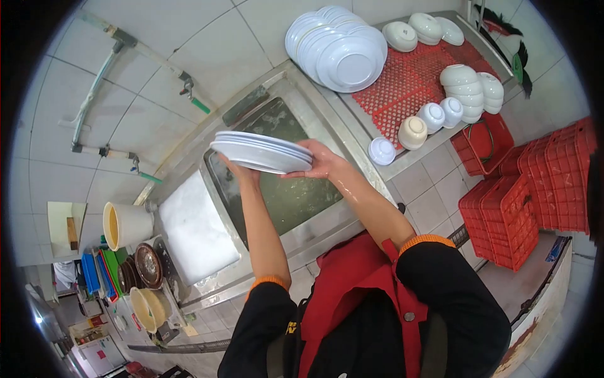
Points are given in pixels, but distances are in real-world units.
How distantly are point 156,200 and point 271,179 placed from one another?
0.647m

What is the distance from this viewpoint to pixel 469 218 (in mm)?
1115

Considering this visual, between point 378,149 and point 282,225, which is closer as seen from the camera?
point 378,149

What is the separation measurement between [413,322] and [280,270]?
298mm

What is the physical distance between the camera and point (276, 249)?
0.426 m

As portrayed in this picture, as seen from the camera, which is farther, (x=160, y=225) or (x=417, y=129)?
(x=160, y=225)

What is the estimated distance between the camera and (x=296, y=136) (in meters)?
0.709

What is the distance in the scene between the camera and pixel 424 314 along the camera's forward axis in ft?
0.559

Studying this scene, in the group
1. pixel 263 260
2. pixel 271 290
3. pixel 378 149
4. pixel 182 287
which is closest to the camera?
pixel 271 290

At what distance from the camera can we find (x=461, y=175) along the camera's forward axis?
1235 millimetres

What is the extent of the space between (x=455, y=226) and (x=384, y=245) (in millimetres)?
1371

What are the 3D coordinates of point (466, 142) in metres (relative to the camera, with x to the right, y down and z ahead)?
(1.200, -0.409, 1.044)

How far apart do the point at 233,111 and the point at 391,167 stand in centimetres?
60.4

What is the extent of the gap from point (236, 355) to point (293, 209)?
20.10 inches

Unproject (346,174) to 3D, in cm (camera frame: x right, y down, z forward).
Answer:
(8.5, -4.8, 41.1)

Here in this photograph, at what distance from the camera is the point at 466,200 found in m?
1.131

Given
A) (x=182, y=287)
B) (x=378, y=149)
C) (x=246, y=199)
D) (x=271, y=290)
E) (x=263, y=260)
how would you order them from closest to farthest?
(x=271, y=290) → (x=263, y=260) → (x=246, y=199) → (x=378, y=149) → (x=182, y=287)

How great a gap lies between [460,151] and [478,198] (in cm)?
46.2

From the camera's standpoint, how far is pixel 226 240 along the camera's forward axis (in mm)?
749

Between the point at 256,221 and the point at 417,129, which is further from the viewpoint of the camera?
the point at 417,129

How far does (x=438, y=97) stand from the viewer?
556mm

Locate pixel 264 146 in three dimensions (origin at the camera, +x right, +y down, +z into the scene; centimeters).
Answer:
(-8.3, -9.8, 36.2)

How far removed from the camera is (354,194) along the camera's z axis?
403mm
